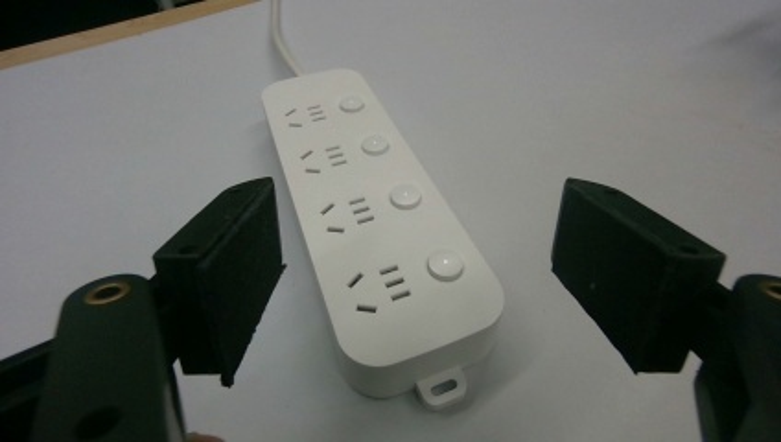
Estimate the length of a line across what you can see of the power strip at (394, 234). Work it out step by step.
Real size ≈ 6.5 cm
Endpoints: (313, 258), (454, 217)
Apparent size = √((454 − 313)² + (258 − 217)²) = 147 px
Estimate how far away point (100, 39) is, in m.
0.422
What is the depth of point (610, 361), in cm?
16.8
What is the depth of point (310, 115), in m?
0.237
